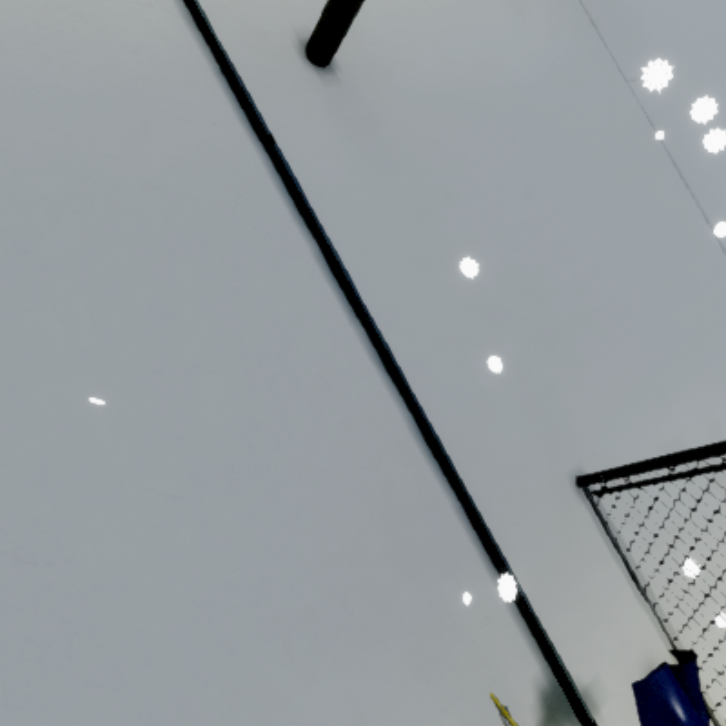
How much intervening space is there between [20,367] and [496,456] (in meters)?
2.90

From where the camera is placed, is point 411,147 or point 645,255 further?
point 645,255

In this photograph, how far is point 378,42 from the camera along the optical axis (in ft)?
16.1

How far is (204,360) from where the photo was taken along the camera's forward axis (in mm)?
3360

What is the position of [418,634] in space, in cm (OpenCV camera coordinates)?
(33, 163, 337)

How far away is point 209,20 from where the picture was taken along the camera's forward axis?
4108 millimetres

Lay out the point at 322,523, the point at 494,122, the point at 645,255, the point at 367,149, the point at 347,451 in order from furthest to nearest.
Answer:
the point at 645,255 → the point at 494,122 → the point at 367,149 → the point at 347,451 → the point at 322,523

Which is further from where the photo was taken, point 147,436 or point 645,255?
point 645,255

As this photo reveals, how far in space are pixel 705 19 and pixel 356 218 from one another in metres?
9.20

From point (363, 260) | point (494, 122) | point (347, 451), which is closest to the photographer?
point (347, 451)

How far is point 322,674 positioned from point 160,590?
0.97 m

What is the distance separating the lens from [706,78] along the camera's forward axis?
8.94 meters

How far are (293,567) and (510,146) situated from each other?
163 inches

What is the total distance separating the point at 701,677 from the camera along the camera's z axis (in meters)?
4.18

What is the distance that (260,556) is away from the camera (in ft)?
10.2

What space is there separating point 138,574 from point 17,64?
9.72 feet

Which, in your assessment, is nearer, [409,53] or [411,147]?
[411,147]

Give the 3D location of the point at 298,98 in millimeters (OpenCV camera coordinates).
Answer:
(-451, -1852, 4241)

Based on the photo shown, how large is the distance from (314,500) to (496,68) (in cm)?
453

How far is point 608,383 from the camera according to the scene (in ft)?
15.9

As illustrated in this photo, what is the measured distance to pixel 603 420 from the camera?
4630 mm

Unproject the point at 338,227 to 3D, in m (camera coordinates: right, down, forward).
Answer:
(-0.16, -0.91, 4.01)

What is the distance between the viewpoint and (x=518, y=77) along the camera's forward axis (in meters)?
5.80
